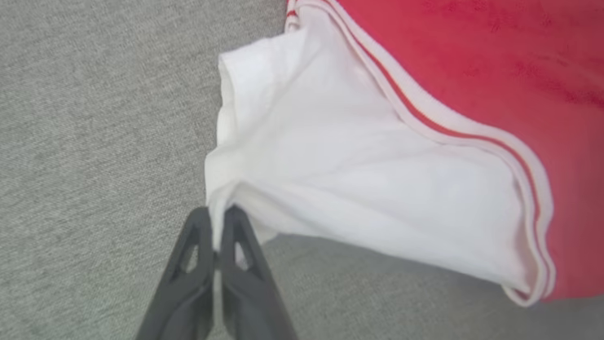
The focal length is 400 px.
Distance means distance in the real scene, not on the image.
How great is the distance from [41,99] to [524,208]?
0.626 feet

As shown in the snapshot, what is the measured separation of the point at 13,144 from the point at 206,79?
3.28 inches

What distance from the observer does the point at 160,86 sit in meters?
0.163

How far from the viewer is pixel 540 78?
18.5 centimetres

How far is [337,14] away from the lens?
175 mm

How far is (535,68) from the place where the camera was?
0.614 ft

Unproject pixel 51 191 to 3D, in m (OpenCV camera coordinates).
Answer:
(-0.097, 0.008, 0.143)

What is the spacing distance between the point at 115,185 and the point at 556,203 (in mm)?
166

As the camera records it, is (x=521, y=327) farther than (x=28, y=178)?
Yes

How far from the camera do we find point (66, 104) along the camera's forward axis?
15.3 cm

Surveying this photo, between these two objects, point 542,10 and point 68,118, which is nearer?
point 68,118

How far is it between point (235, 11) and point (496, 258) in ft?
0.474

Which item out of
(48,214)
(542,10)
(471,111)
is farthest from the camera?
(542,10)

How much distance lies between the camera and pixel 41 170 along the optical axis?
0.472 ft

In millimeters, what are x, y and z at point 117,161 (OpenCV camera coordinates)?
(-73, -3, 151)

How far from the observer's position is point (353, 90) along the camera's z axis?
16.0 cm

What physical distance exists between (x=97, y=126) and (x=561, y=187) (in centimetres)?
18.0

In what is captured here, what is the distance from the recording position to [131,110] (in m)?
0.158

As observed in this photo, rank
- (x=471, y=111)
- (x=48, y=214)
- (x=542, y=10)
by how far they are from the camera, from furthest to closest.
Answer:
(x=542, y=10) → (x=471, y=111) → (x=48, y=214)

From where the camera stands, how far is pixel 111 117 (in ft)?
0.509

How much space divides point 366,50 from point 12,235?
6.24 inches

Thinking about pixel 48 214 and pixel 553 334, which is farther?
pixel 553 334

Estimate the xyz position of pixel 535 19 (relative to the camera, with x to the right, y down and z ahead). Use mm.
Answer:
(106, -69, 202)
